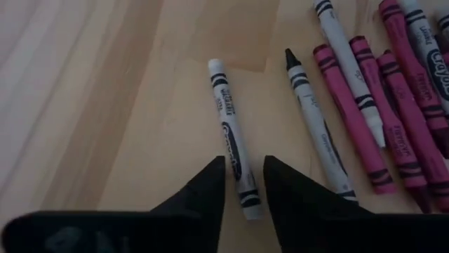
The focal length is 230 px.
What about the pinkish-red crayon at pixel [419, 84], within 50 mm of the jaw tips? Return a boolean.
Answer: False
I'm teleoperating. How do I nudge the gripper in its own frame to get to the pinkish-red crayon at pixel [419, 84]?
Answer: Right by 8 cm, up by 4 cm, forward by 1 cm
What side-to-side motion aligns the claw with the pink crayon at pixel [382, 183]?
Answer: Right by 6 cm
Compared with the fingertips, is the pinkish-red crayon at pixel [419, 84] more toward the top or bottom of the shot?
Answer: Top
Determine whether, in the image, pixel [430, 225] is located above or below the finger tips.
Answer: Below
